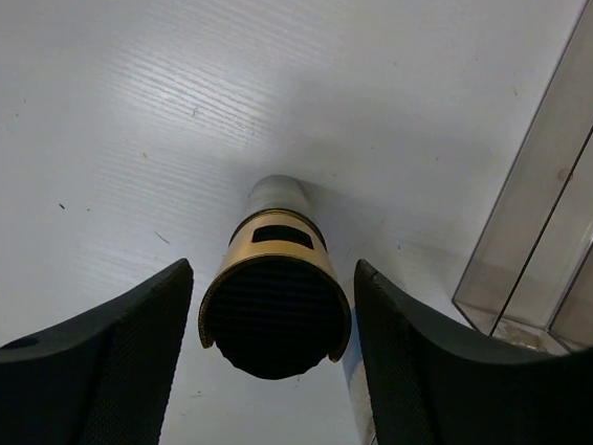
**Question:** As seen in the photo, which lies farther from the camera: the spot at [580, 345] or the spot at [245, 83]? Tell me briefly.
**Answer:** It's the spot at [580, 345].

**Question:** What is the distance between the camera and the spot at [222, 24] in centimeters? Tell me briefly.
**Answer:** 25.6 centimetres from the camera.

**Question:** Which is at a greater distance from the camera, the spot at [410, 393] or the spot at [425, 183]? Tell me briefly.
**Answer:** It would be the spot at [425, 183].

